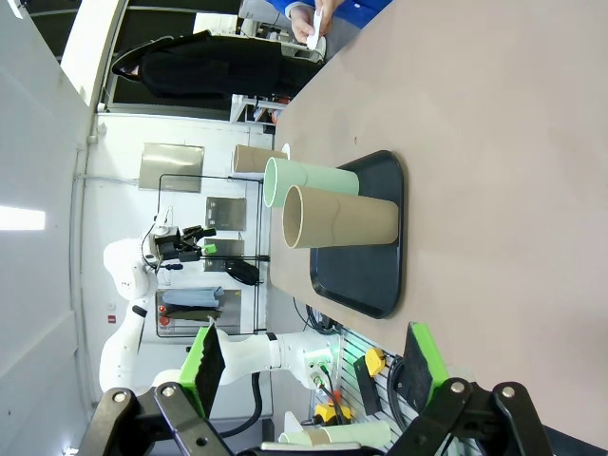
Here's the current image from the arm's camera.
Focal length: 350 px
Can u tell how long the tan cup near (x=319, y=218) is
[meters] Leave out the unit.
0.167
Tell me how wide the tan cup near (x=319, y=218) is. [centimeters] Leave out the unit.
6.9
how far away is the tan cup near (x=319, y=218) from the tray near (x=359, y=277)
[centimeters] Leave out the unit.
21.0
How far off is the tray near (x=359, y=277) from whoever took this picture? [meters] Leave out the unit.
0.602
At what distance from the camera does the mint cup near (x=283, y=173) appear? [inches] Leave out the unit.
21.5
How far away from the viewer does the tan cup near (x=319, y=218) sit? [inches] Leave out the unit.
17.0
